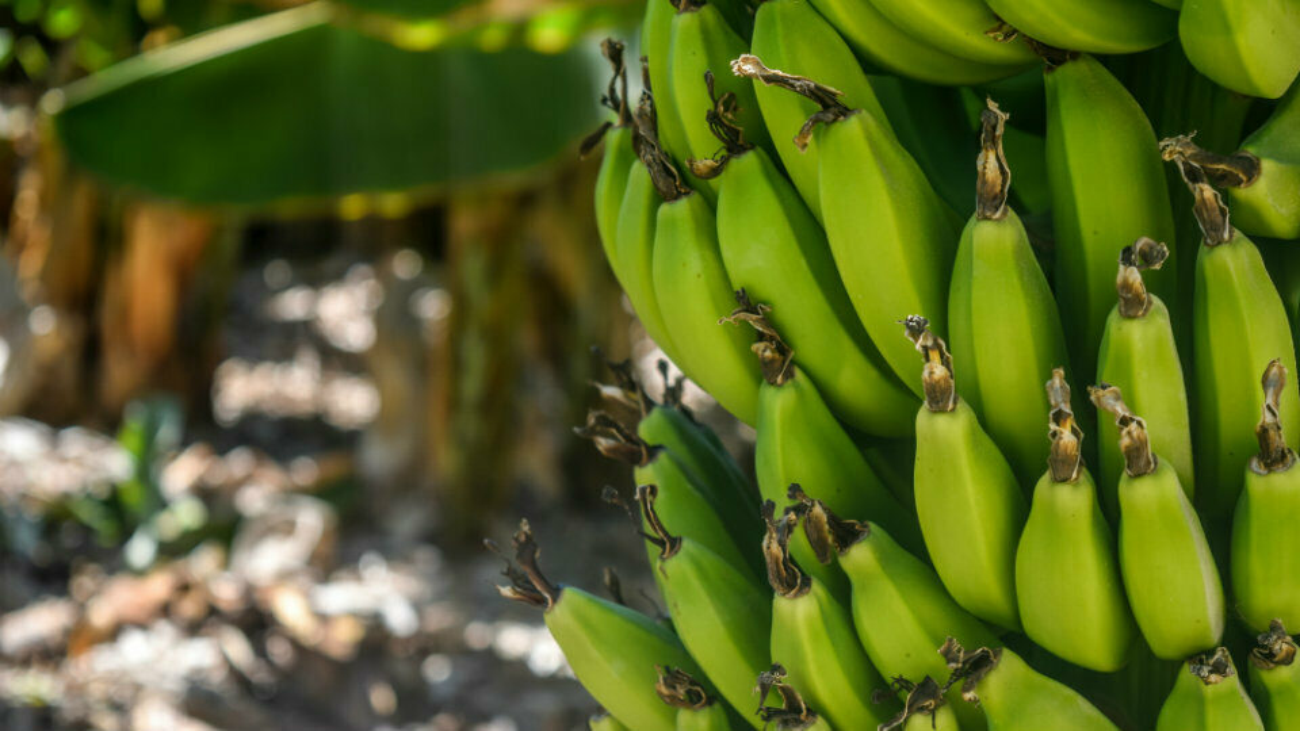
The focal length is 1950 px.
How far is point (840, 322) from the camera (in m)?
0.640
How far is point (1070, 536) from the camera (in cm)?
56.6
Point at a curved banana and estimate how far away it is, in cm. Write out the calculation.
Pixel: (1002, 317)
Edge pixels: (989, 103), (1021, 482)
Apparent size = sqrt((1021 - 989)^2 + (482 - 103)^2) = 380 px
Actual size ≈ 11.5 cm
Depth = focal length * actual size / apparent size = 1950 * 11.5 / 380 = 59.0 cm
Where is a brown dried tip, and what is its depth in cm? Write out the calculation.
Pixel: (800, 88)
Edge pixels: (738, 57), (840, 119)
Apparent size = sqrt((840 - 738)^2 + (119 - 57)^2) = 119 px
Actual size ≈ 3.6 cm
Depth = focal length * actual size / apparent size = 1950 * 3.6 / 119 = 59.0 cm
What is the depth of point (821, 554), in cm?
61.1
